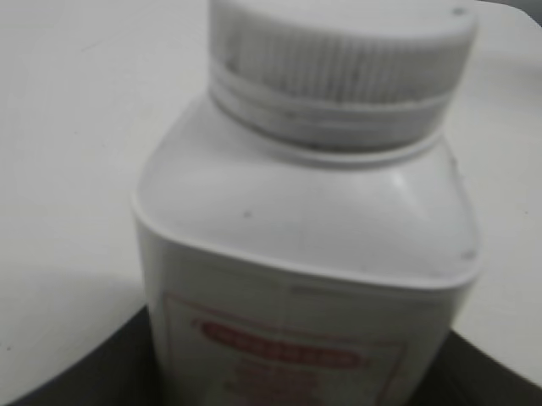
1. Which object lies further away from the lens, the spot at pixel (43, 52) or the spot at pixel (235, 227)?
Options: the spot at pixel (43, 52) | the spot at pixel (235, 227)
the spot at pixel (43, 52)
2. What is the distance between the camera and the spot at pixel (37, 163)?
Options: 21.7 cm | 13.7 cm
21.7 cm
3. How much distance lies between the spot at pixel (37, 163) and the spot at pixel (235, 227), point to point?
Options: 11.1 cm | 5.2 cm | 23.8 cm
11.1 cm
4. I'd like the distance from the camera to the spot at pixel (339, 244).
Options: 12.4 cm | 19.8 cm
19.8 cm
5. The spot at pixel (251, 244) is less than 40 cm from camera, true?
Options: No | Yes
Yes
